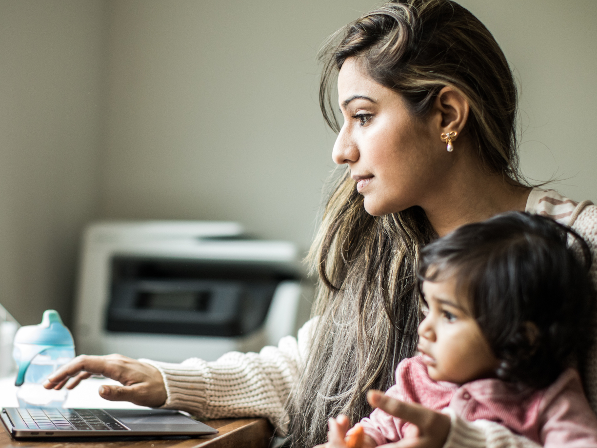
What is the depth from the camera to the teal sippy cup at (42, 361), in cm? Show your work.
Edge pixels: (47, 309), (47, 407)
Physical size across the line of sight ≈ 14.0 cm
Size in the image = 407 - 309 = 98 px
Focal length ≈ 730 px
Depth = focal length × physical size / size in the image = 730 × 14.0 / 98 = 104.3 cm
